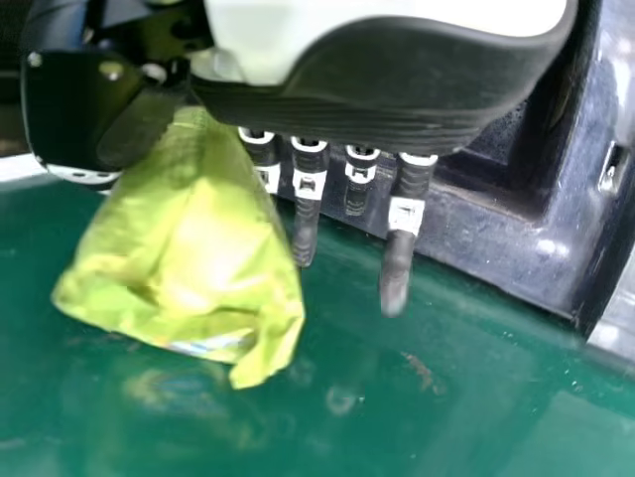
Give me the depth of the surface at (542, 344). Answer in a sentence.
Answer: The camera is 14.7 centimetres from the surface at (542, 344).
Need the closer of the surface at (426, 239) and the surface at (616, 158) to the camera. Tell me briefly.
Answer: Going with the surface at (616, 158).
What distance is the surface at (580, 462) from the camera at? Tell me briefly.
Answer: Looks like 8.1 centimetres.
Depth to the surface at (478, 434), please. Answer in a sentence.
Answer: The surface at (478, 434) sits about 9.3 centimetres away.
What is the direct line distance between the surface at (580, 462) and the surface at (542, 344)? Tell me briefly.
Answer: About 7.2 centimetres.
